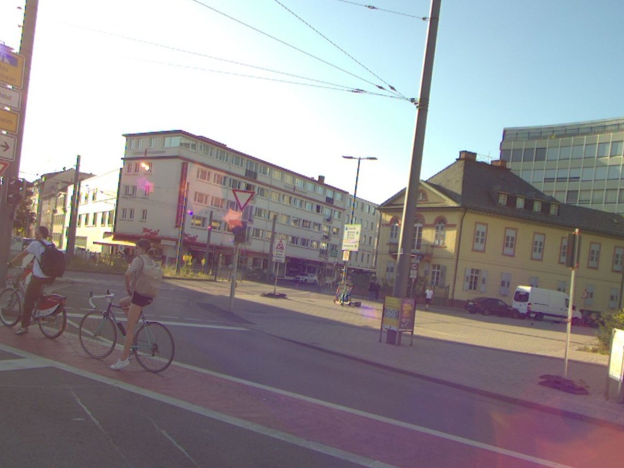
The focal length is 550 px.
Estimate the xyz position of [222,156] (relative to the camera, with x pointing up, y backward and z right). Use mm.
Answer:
(9665, -71759, -11672)

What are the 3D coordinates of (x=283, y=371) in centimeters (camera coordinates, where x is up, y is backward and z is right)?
(-220, -903, -48)

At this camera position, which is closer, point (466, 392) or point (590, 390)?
point (466, 392)

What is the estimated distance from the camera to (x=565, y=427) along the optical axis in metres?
7.97

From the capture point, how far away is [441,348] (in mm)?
15646

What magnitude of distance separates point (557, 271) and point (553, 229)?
3.99m

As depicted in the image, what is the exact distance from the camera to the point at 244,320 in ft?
55.4

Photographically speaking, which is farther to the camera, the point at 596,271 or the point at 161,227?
the point at 161,227

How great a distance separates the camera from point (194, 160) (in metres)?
67.2

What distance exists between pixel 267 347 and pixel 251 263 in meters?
65.8

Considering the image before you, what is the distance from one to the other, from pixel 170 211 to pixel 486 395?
5879cm

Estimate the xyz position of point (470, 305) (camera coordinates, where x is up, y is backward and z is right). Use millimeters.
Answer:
(-5327, -42633, 11975)

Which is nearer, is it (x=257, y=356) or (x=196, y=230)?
(x=257, y=356)

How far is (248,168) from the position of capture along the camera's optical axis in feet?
250

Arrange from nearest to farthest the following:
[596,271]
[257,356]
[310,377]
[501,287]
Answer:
1. [310,377]
2. [257,356]
3. [501,287]
4. [596,271]

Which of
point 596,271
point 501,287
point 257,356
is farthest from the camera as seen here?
point 596,271

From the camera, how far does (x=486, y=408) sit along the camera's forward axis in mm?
8475

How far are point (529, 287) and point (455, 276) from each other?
873 centimetres

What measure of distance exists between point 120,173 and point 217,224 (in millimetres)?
14050

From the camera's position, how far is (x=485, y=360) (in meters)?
13.9

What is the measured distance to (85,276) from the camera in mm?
26972

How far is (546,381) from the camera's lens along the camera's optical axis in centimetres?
1156

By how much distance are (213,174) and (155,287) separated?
211 feet
